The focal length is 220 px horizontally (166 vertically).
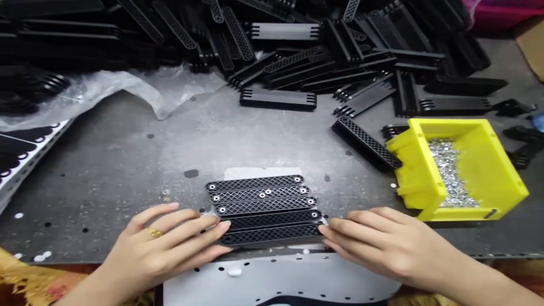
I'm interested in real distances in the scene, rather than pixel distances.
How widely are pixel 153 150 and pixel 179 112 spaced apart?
0.323ft

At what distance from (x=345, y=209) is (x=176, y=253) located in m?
0.24

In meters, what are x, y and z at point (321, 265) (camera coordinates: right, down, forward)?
(0.065, 0.196, 0.277)

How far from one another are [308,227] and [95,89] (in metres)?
0.38

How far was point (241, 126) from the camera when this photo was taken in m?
0.37

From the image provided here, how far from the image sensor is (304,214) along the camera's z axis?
10.87 inches

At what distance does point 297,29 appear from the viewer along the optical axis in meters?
0.43

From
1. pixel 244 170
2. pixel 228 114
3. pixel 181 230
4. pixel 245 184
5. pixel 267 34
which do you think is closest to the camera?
pixel 181 230

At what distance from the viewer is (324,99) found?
0.42 m

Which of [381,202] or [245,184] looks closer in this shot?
[245,184]

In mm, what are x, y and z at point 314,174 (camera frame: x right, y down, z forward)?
(65, 46, 345)

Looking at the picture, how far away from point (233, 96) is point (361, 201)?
0.32 m

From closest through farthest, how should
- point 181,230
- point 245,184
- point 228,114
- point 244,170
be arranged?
point 181,230 < point 245,184 < point 244,170 < point 228,114

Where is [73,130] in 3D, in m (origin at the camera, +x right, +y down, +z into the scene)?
(-0.318, -0.048, 0.328)

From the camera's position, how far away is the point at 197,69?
15.98 inches

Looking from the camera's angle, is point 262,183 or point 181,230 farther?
point 262,183

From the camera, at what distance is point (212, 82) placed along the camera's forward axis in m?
0.41

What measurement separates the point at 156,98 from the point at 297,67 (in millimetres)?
253

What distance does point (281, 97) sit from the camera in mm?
386

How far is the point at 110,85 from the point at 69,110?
71 millimetres

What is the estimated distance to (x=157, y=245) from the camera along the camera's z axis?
0.19 meters

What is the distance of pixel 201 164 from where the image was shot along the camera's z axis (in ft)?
1.07

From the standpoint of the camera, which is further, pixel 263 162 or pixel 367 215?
pixel 263 162
